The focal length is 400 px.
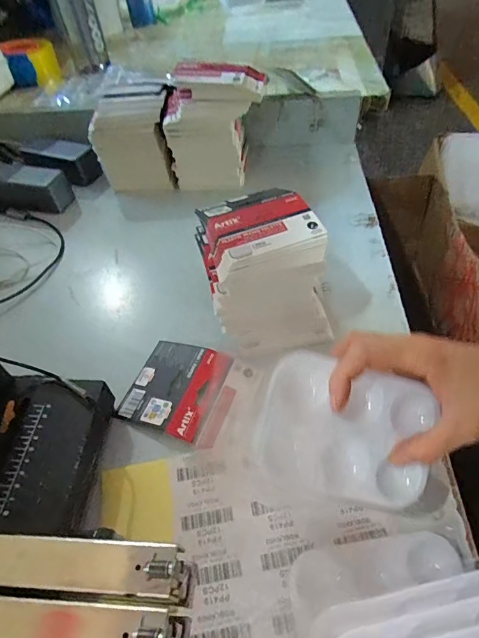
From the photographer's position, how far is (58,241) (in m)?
0.59

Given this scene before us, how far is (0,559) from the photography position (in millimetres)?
230

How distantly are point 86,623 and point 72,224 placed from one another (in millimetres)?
545

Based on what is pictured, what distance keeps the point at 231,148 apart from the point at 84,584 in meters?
0.57

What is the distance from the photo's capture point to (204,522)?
33.4cm

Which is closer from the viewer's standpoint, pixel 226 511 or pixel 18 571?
pixel 18 571

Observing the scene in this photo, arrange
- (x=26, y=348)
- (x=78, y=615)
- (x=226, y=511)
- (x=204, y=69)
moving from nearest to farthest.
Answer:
(x=78, y=615)
(x=226, y=511)
(x=26, y=348)
(x=204, y=69)

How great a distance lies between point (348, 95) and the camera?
26.90 inches

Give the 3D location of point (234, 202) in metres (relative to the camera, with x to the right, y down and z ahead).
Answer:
(-0.006, -0.131, 0.450)

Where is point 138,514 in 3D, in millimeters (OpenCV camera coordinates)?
(-86, 166, 338)

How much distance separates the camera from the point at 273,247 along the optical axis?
0.38m

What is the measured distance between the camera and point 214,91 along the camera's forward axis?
56.8 cm

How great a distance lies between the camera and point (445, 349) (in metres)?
0.26

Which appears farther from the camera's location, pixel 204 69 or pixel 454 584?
pixel 204 69

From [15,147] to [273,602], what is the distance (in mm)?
814

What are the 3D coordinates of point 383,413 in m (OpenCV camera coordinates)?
(0.099, 0.065, 0.275)

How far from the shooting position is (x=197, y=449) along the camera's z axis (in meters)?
0.37

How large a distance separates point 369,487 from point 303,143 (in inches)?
23.55

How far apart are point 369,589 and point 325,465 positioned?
104 millimetres

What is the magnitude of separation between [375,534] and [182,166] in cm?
56.1

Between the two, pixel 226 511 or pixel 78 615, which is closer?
pixel 78 615

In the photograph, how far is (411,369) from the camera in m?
0.26

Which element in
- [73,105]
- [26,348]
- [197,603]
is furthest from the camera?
[73,105]
